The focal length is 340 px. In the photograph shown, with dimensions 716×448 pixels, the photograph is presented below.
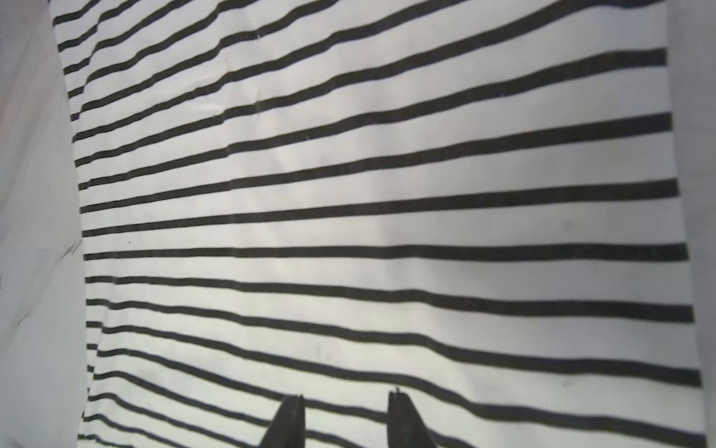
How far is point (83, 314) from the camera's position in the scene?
293 millimetres

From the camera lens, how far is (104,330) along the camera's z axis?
0.907 ft

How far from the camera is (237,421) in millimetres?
207

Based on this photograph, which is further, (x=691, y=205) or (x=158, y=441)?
(x=158, y=441)

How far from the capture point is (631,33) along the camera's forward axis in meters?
0.109

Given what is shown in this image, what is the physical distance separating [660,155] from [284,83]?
15.4 cm

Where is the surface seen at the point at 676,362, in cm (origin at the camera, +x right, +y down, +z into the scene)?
(10.0, 4.1, 11.1)

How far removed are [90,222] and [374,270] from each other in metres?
0.261

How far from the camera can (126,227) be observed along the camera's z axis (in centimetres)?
24.9

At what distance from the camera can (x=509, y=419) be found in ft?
0.441

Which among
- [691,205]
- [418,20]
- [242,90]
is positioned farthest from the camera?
[242,90]

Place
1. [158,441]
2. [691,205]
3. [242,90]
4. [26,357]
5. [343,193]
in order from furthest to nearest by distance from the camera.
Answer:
[26,357], [158,441], [242,90], [343,193], [691,205]

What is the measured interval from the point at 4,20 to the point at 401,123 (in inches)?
17.65

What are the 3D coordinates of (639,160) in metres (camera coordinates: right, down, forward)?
(0.089, -0.019, 0.111)

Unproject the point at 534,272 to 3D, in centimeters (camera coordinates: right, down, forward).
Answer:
(6.4, 1.6, 12.7)

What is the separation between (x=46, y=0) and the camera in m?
0.281

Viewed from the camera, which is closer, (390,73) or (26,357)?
(390,73)

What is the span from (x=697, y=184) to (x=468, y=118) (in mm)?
70

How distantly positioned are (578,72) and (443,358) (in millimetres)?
111

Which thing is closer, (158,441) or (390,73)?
(390,73)

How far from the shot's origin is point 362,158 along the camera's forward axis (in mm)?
155

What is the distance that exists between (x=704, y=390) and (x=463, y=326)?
0.071 meters

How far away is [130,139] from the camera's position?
0.239m
